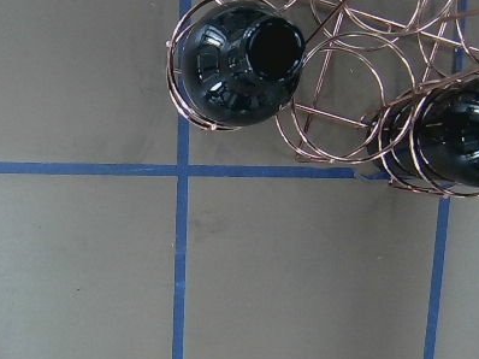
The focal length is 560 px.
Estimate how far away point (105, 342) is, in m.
0.520
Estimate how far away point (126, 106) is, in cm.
48.6
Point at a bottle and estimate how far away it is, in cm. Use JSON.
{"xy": [242, 52], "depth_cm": 24.1}
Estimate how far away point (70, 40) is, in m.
0.476
